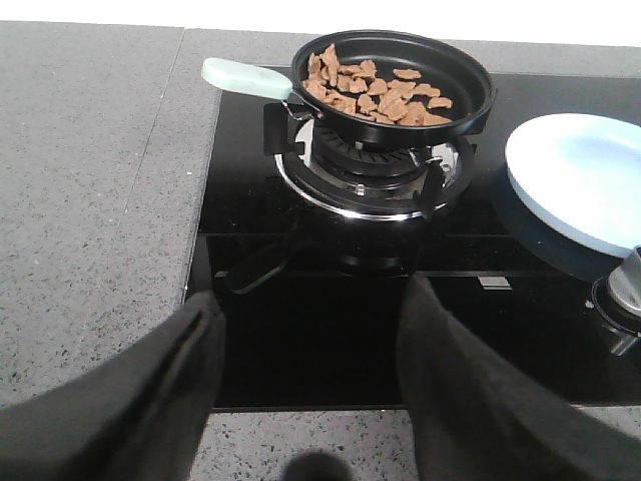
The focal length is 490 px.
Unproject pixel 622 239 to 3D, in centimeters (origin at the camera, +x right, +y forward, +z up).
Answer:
(23.2, 38.2, -1.7)

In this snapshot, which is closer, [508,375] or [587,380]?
[508,375]

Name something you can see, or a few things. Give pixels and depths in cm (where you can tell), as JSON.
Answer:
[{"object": "black glass stove", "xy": [331, 302]}, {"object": "pale green handle", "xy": [245, 76], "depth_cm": 32.7}, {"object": "meat", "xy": [373, 89], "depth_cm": 41.5}, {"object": "black frying pan", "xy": [396, 73], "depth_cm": 44.8}]

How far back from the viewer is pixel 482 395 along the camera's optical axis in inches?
3.21

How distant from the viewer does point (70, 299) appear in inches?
13.17

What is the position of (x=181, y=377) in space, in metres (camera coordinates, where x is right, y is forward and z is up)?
(-0.025, 0.089, -0.029)

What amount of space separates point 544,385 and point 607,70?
49.4 centimetres

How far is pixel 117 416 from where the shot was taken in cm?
6.8

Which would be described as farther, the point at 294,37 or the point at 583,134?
the point at 294,37

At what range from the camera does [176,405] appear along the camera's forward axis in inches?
3.46

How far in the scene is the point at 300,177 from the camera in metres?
0.41

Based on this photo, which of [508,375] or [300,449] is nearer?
[508,375]

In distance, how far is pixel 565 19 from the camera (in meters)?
0.67

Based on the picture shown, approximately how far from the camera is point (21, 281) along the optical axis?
1.125 ft

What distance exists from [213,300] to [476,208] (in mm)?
347

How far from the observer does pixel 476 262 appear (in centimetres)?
37.5

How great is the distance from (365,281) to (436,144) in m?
0.11

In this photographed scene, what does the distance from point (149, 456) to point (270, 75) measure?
0.977 ft
